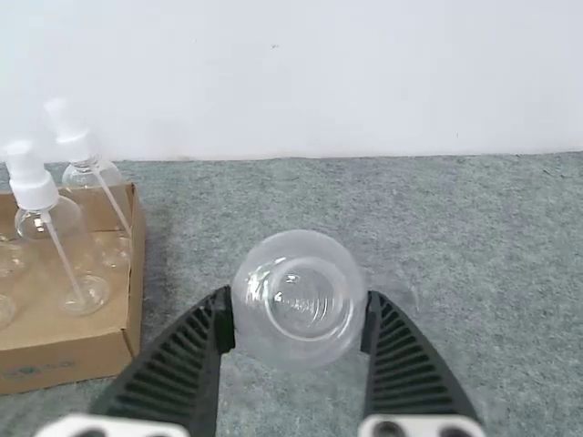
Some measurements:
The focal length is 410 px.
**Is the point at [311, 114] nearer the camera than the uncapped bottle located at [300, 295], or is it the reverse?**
The uncapped bottle located at [300, 295]

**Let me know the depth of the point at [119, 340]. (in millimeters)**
260 mm

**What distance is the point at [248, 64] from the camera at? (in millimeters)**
420 mm

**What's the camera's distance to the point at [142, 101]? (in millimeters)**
434 mm

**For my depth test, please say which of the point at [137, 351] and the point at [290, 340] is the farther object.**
The point at [137, 351]

